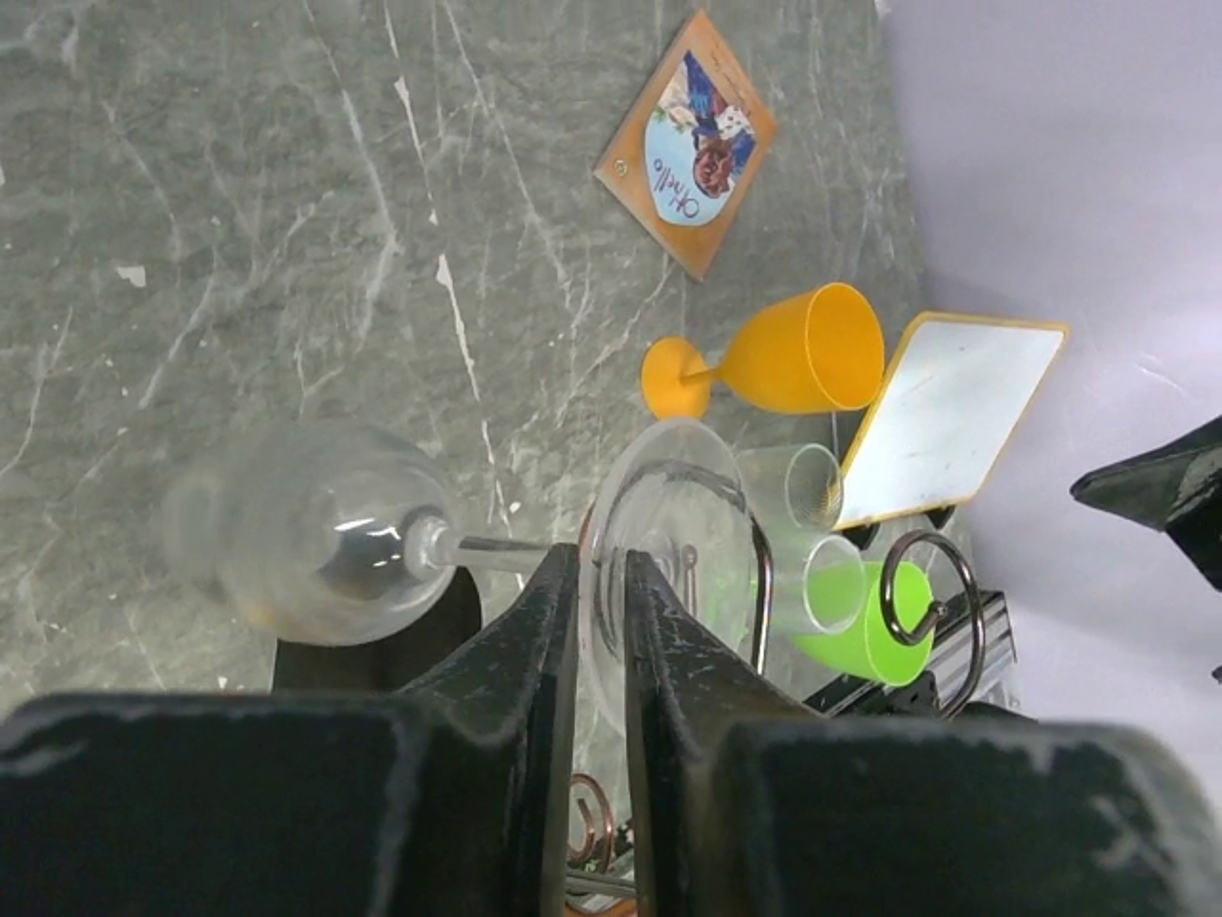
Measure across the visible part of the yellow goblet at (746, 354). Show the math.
Real span ≈ 18.2 cm
Edges: (644, 363), (883, 343)
Span in pixels = √((883 − 644)² + (363 − 343)²) = 240 px
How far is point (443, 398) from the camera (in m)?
0.49
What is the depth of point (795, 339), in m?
0.46
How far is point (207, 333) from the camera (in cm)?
40.7
